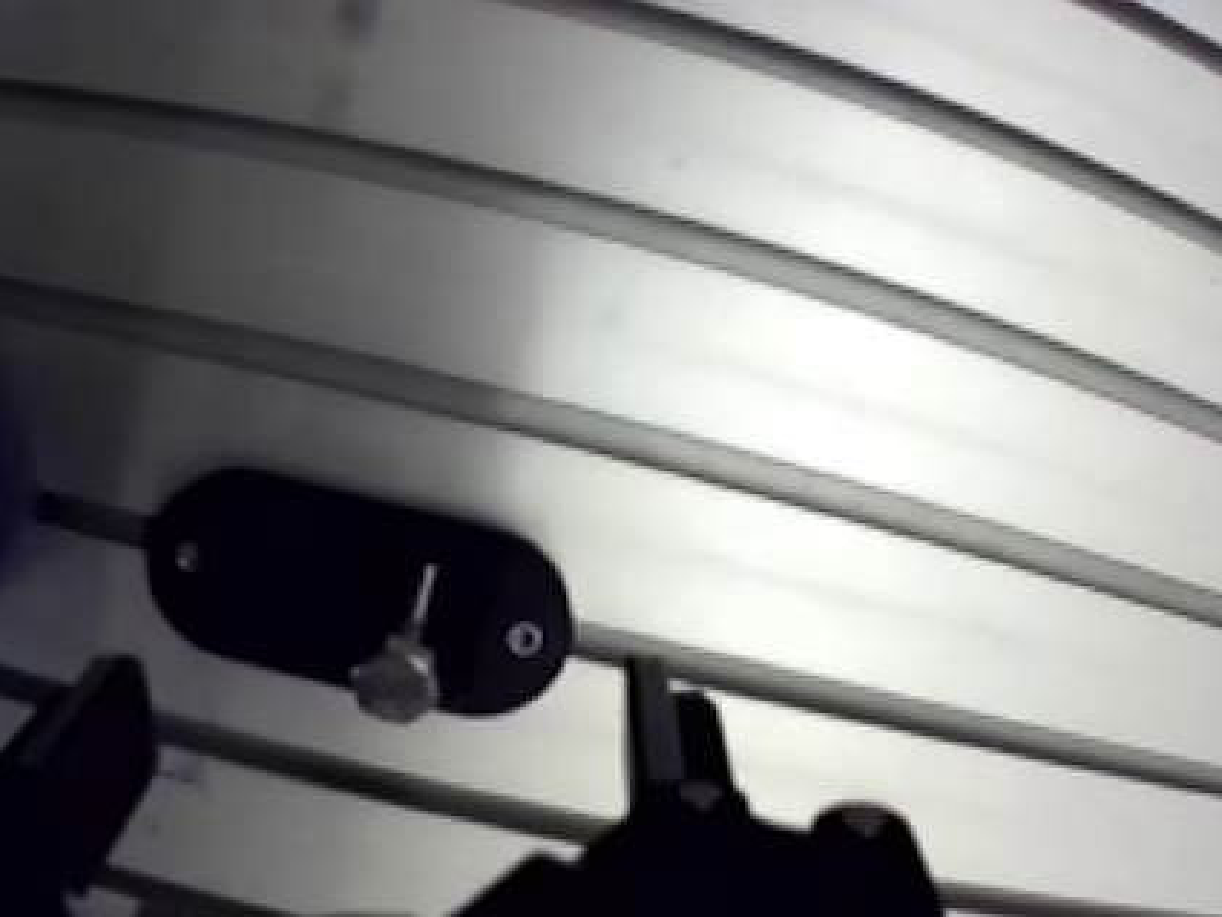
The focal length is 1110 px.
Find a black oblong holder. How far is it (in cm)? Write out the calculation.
Position in the image: (291, 559)
Opposite edges: (144, 540), (571, 644)
Apparent size = sqrt((571 - 144)^2 + (644 - 540)^2) = 439 px
Actual size ≈ 10.5 cm
Distance from the camera = focal length * actual size / apparent size = 1110 * 10.5 / 439 = 26.5 cm
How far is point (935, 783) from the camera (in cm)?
28.3
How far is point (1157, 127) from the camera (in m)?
0.246
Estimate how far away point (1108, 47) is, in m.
0.241
